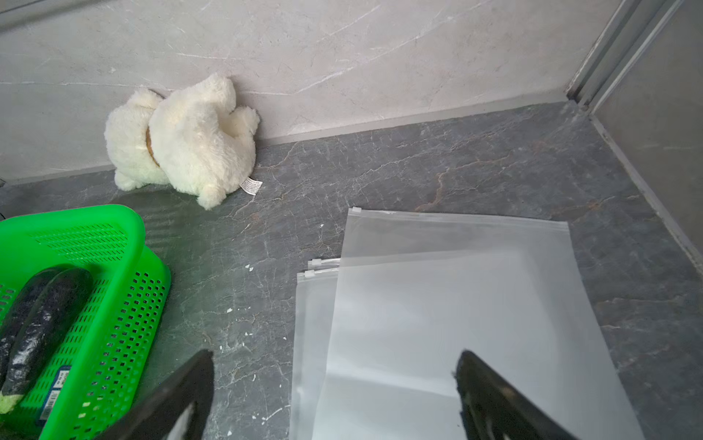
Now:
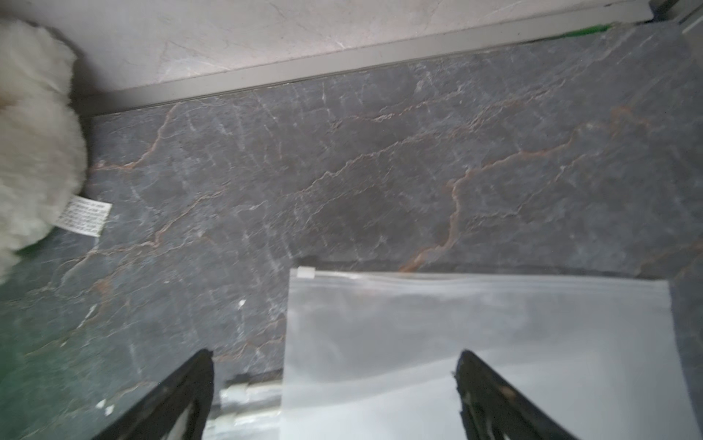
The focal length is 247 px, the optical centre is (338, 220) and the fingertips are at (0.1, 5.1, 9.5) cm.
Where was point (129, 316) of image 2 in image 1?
[265, 229]
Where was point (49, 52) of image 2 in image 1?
[253, 118]
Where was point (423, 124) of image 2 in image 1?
[423, 149]
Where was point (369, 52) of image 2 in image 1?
[397, 120]
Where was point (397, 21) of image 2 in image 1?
[412, 105]
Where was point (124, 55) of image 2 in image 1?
[277, 121]
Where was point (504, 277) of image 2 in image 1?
[467, 215]
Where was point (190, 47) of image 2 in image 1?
[308, 118]
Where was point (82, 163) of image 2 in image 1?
[253, 163]
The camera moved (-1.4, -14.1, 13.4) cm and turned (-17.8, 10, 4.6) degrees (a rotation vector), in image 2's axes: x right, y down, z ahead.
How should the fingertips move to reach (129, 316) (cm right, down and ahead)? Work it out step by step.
In image 1: (265, 229)
Lens distortion: small
Without the rotation = (265, 229) rotated by (17.8, -10, -4.6) degrees = (209, 157)
Disparity in y = 157 - 316 = -159 px
Pixels from centre = 157 - 220 = -63 px
Depth = (focal length * move down - pixels from centre * move ahead) / disparity = (247 * (-14.1) - (-63) * 13.4) / (-159) = (-3482.7 - (-844.2)) / (-159) = -2638.5 / (-159) = 16.6 cm
Right of the camera ≈ -14.1 cm
Down from the camera ≈ 6.1 cm
Offset = (right, down, depth) - fingertips = (-14.1, 6.1, 16.6) - (0.1, 5.1, 9.5) = (-14.2, 1.0, 7.1) cm
Would the fingertips close on that exact spot? no
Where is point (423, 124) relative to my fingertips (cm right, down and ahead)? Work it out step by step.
In image 1: (423, 149)
Lens distortion: small
Without the rotation = (423, 149) rotated by (17.8, -10, -4.6) degrees = (376, 54)
Disparity in y = 54 - 124 = -70 px
Pixels from centre = 54 - 220 = -166 px
Depth = (focal length * move down - pixels from centre * move ahead) / disparity = (247 * (-14.1) - (-166) * 13.4) / (-70) = (-3482.7 - (-2224.4)) / (-70) = -1258.3 / (-70) = 18.0 cm
Right of the camera ≈ 6.2 cm
Down from the camera ≈ -6.5 cm
Offset = (right, down, depth) - fingertips = (6.2, -6.5, 18.0) - (0.1, 5.1, 9.5) = (6.1, -11.6, 8.5) cm
Would the fingertips close on that exact spot? no
